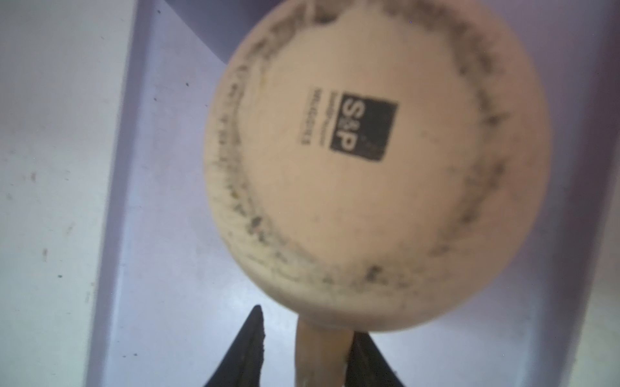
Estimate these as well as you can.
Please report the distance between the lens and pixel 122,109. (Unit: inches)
approximately 6.4 inches

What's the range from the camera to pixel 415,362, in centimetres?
approximately 12.0 centimetres

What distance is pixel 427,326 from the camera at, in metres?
approximately 0.119 metres

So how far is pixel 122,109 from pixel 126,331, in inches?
approximately 6.2 inches

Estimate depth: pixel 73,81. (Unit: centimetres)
approximately 17.4 centimetres

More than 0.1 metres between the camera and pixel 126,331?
yes

